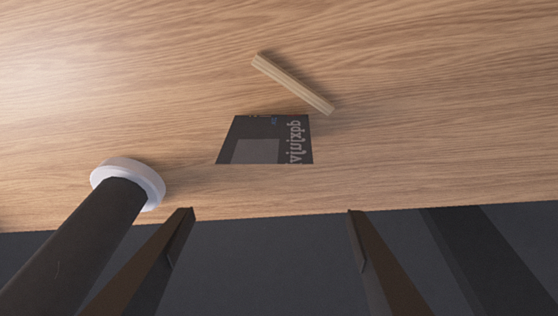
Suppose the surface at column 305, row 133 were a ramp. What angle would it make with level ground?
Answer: about 90°
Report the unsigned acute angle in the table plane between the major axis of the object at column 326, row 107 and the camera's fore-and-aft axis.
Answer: about 60°
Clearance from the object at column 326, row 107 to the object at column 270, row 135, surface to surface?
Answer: about 1.3 cm
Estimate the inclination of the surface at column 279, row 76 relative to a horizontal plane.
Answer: about 0°
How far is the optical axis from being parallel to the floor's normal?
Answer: about 39°
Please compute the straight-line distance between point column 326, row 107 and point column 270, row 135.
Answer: about 6.3 cm
